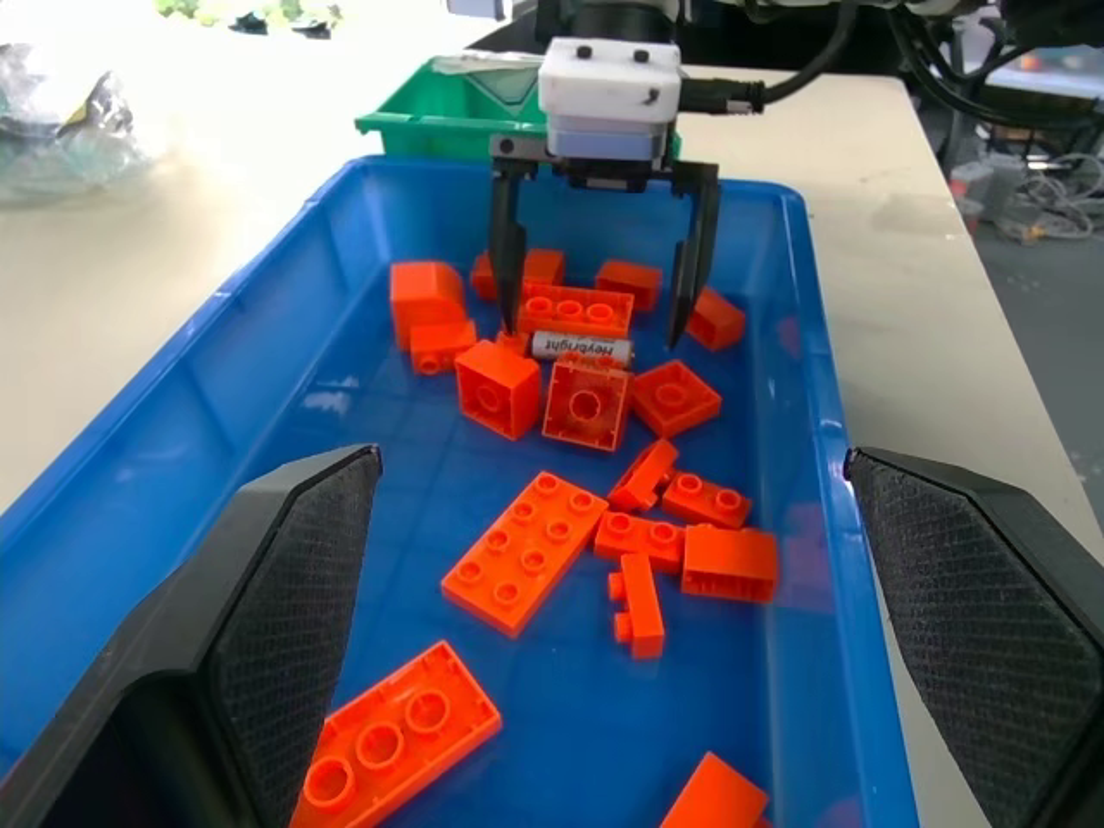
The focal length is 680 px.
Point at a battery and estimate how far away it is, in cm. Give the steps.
Position in the image: (549, 345)
Edge pixels: (531, 344), (631, 353)
Span in pixels = √((631 - 531)² + (353 - 344)²) = 100 px
Actual span ≈ 4.4 cm
Depth = focal length · actual span / span in pixels = 680 · 4.4 / 100 = 29.9 cm
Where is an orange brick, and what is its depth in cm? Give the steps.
Position in the image: (514, 564)
Edge pixels: (494, 524), (561, 575)
Span in pixels = √((561 - 494)² + (575 - 524)²) = 84 px
Actual span ≈ 2.9 cm
Depth = focal length · actual span / span in pixels = 680 · 2.9 / 84 = 23.5 cm
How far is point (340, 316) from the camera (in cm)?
33.2
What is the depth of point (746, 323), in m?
0.33
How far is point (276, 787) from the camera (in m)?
0.07
